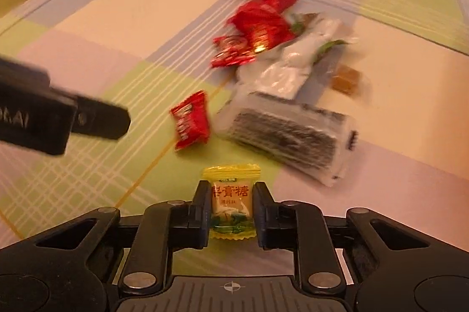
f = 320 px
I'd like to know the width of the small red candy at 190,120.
2 cm.
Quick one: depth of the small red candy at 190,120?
19 cm.
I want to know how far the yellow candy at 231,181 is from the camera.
14 cm.
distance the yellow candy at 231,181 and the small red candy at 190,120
7 cm.
